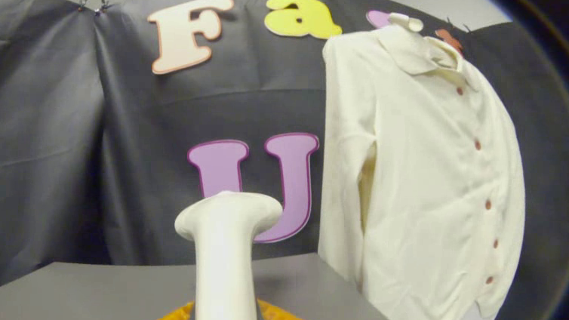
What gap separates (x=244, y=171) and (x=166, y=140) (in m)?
0.22

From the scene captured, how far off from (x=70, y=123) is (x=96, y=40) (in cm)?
38.8

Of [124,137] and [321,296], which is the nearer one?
[321,296]

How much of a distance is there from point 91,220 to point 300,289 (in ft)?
1.58

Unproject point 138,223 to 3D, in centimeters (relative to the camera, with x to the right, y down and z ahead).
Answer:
(-35.7, 17.1, 51.3)

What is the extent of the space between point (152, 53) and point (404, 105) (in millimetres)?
637

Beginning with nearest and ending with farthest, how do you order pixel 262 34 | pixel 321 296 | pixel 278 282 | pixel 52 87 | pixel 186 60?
pixel 321 296
pixel 278 282
pixel 52 87
pixel 186 60
pixel 262 34

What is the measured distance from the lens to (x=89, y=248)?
38.6 cm

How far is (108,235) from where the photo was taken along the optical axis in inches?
17.68

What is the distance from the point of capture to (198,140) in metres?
0.58

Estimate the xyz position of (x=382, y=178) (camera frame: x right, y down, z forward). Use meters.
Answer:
(0.110, 0.019, 0.260)

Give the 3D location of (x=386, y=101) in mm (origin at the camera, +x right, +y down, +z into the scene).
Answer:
(130, -87, 285)

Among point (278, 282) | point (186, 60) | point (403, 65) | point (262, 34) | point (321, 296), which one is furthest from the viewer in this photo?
point (262, 34)

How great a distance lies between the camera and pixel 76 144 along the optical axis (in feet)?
1.31

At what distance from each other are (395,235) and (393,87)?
20.8cm

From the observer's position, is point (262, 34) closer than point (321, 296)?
No

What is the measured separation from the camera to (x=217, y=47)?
1.964ft

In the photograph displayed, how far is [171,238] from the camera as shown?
56.6cm

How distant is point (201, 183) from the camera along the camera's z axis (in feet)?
1.93

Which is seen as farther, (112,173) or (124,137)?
(124,137)

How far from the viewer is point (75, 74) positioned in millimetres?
440

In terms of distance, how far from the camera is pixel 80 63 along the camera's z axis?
462 millimetres

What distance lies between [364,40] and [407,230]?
30.3 cm
